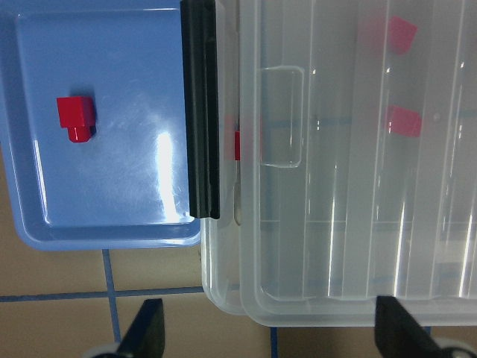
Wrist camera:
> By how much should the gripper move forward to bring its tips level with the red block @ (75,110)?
284 millimetres
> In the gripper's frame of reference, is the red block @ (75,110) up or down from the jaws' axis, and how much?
up by 116 millimetres
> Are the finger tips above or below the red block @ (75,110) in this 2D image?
below
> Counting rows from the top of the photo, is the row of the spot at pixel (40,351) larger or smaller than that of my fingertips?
larger
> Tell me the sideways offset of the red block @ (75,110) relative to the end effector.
left by 219 millimetres
